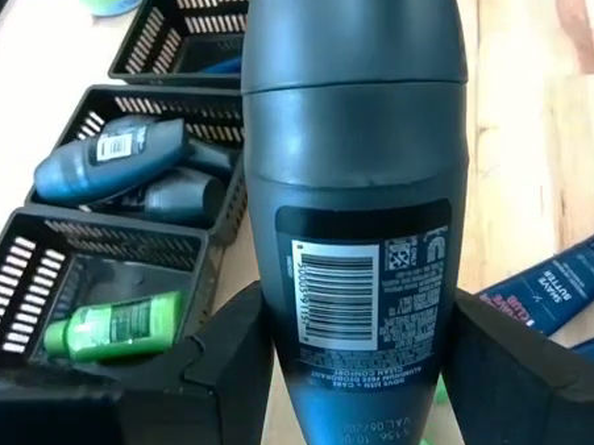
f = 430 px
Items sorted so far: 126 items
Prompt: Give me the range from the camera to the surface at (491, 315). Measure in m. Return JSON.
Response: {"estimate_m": 0.084}

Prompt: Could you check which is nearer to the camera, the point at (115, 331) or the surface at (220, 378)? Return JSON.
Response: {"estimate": "surface at (220, 378)"}

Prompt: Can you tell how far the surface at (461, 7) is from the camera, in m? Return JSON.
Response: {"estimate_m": 0.385}

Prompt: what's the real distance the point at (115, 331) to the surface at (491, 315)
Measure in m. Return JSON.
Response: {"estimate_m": 0.259}

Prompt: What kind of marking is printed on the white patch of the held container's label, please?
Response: A barcode

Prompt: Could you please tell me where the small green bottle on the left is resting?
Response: In a black plastic basket

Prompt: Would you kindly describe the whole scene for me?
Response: A gripper is holding a dark grey deodorant container upside down above a light wooden table. On the left are black plastic baskets, one holding dark grey containers and another holding a small green bottle. A dark blue package with white lettering lies on the right.

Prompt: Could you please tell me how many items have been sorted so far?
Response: 126 items

